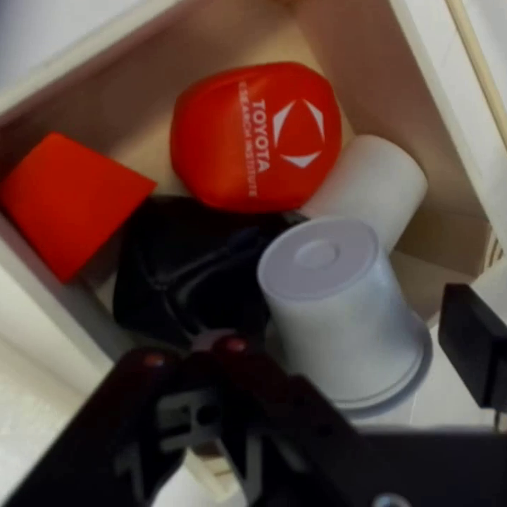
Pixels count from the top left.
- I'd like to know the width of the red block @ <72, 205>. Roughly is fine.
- 0.03m
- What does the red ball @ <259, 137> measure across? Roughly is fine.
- 0.06m
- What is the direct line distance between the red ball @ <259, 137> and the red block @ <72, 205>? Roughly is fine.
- 0.06m
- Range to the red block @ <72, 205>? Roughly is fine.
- 0.15m
